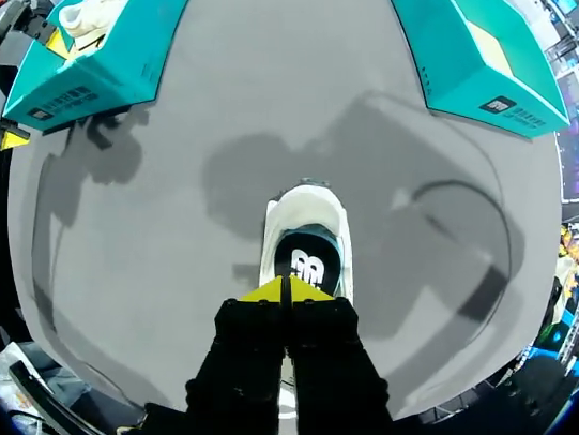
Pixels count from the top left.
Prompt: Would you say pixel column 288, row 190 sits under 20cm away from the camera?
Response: No.

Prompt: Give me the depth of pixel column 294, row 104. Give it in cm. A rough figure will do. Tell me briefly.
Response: 26cm or so.

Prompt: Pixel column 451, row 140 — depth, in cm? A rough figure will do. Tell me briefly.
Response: Around 27cm.

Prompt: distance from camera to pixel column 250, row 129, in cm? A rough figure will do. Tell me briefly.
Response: About 26cm from the camera.

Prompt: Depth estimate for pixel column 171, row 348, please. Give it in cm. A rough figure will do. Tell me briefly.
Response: It's 27cm away.

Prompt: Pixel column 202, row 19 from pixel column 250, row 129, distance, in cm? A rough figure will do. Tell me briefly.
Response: I get 24cm.

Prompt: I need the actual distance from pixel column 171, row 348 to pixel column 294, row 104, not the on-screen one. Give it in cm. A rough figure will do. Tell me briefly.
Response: Close to 39cm.

